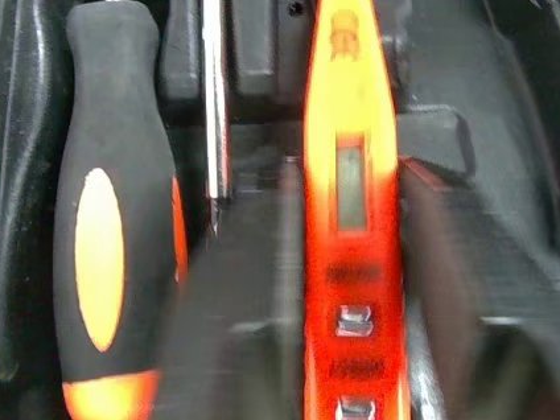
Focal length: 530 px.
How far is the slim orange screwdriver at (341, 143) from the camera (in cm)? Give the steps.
Actual size ≈ 1.6 cm
Endpoints: (304, 143), (395, 143)
Size in the image = 395 − 304 = 91 px
Distance = focal length × actual size / size in the image = 530 × 1.6 / 91 = 9.3 cm
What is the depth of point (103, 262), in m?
0.091
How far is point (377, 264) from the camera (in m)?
0.088
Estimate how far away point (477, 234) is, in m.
0.073
